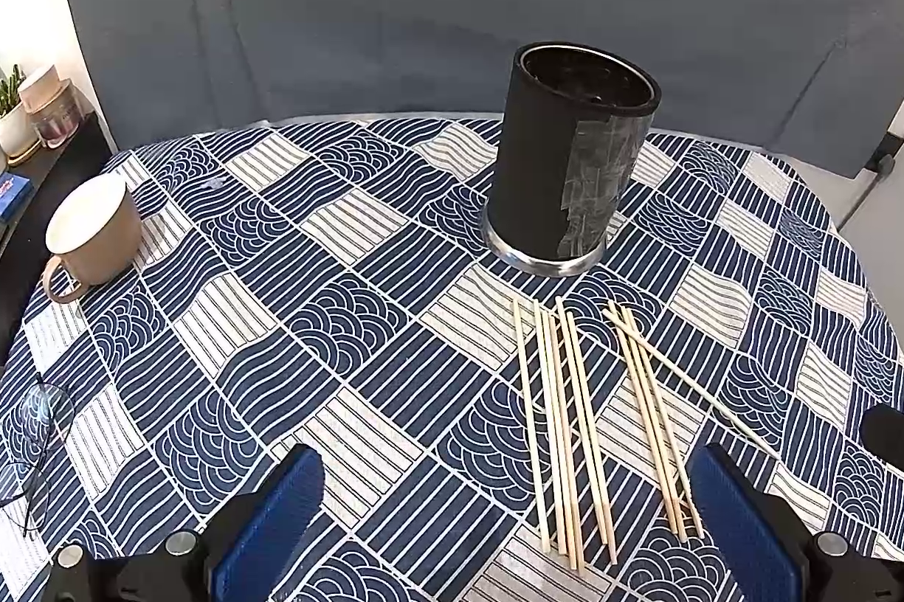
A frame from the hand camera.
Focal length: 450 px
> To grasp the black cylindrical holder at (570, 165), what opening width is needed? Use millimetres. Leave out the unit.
99
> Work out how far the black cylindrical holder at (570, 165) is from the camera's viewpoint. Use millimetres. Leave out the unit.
289
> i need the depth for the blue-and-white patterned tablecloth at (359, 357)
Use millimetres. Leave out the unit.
316
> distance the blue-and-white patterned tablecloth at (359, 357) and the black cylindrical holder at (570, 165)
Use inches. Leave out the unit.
7.8
